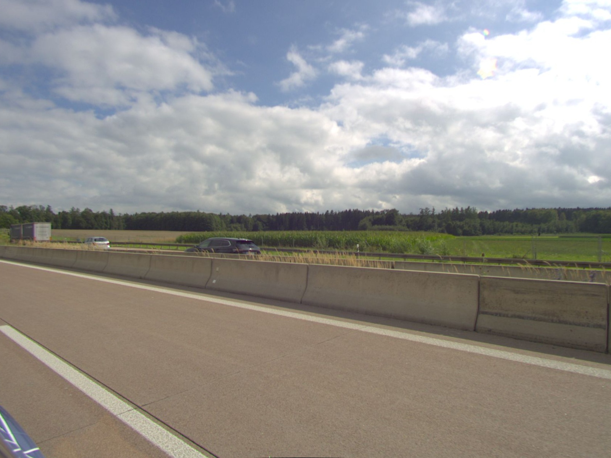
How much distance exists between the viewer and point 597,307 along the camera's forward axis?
492cm

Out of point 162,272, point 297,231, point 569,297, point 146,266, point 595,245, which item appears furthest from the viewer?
point 297,231

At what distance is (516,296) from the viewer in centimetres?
550

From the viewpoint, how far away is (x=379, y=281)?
23.0 feet

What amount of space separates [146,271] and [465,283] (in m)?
10.3

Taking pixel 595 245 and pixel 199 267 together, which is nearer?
pixel 199 267

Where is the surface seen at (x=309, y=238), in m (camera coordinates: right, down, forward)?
(0.59, 1.28, 54.26)

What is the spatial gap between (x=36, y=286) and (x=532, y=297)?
12.7m

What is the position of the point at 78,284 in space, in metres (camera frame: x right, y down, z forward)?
(-6.88, 1.64, 11.50)

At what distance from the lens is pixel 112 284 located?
11.8m

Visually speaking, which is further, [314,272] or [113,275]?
[113,275]

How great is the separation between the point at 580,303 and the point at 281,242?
175 feet

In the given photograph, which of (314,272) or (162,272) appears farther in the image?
(162,272)

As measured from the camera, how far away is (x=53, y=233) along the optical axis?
213 feet

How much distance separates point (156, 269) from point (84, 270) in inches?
234

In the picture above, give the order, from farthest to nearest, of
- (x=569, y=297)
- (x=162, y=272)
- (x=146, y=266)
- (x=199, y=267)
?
(x=146, y=266) → (x=162, y=272) → (x=199, y=267) → (x=569, y=297)

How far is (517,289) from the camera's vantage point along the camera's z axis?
5.52 metres

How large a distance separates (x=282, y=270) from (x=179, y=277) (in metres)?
4.13

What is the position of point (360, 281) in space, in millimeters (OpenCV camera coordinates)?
(1038, 964, 7228)

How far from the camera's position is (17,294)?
9.76m

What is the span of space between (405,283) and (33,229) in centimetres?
7516

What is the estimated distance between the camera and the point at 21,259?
22948 millimetres

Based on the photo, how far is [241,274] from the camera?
9.55 meters
